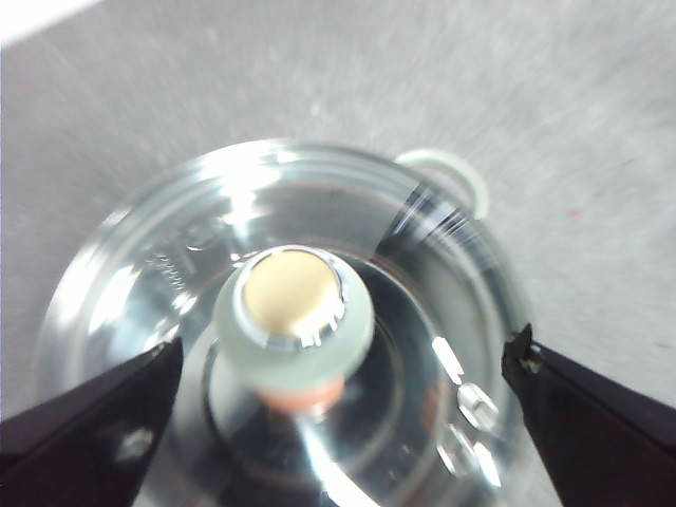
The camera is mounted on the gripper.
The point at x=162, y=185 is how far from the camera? 0.277 meters
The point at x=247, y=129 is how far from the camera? 0.480 meters
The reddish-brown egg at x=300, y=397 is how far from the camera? 0.208 meters
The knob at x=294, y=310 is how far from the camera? 0.191 meters
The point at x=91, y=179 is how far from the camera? 0.444 meters
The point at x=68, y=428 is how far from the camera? 0.084 meters
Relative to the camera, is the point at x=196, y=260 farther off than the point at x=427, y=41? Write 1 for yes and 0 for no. 0
